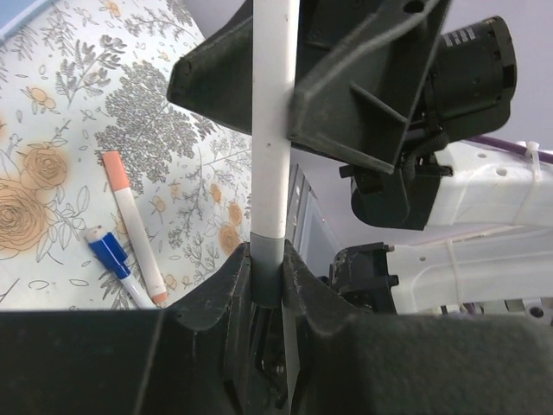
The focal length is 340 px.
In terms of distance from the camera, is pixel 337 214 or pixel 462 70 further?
pixel 337 214

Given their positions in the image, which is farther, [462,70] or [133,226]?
[133,226]

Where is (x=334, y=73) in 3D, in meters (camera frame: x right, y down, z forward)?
(0.019, -0.040, 0.100)

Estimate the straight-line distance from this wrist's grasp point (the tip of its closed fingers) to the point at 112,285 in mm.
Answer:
145

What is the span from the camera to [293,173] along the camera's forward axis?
0.629 meters

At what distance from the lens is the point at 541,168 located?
26.2 cm

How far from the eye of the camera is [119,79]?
0.300 metres

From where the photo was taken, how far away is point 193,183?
0.355 m

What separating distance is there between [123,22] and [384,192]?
293mm

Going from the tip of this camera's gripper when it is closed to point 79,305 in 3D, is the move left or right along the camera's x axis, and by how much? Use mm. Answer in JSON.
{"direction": "left", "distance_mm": 119}

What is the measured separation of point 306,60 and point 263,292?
115 mm

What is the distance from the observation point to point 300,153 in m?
0.635

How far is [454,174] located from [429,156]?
2.3 centimetres

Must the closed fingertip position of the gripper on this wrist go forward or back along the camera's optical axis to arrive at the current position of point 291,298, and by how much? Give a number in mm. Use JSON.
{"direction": "back", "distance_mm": 61}

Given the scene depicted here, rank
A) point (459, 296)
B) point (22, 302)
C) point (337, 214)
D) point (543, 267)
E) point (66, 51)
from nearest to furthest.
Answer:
point (22, 302)
point (66, 51)
point (543, 267)
point (459, 296)
point (337, 214)

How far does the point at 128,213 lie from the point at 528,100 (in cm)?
55.6

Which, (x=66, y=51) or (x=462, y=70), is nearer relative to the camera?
(x=462, y=70)

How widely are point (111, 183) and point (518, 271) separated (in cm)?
37.1

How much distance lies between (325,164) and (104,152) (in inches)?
17.55

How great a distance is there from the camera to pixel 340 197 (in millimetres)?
681

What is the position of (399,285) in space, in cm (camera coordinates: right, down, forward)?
(13.5, 7.8, 35.1)

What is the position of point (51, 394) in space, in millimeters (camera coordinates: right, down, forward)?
(-19, 16, 29)

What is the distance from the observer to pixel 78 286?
21.6cm

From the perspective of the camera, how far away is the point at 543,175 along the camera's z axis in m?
0.257

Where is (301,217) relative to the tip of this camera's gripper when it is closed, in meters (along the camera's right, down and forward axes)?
(0.057, -0.006, 0.452)

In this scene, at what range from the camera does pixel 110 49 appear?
0.982 feet

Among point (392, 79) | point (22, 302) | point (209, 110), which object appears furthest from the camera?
point (22, 302)
